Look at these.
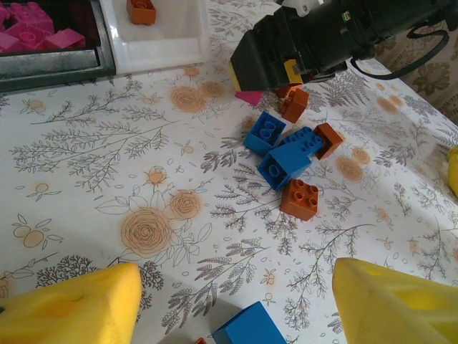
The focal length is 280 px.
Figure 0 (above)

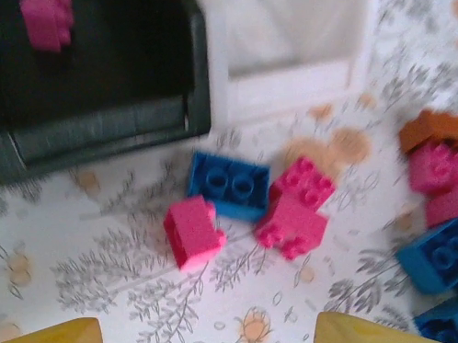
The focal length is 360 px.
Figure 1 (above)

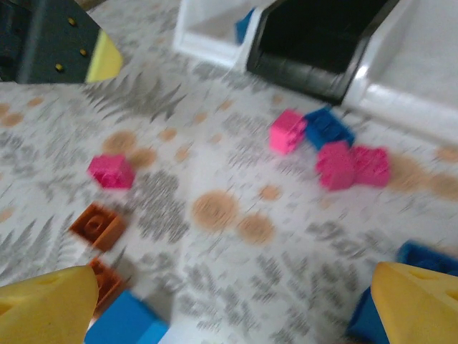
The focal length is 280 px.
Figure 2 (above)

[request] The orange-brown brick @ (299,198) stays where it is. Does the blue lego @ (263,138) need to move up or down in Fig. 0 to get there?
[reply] down
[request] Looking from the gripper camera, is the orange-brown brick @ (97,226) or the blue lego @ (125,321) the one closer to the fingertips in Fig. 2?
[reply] the blue lego
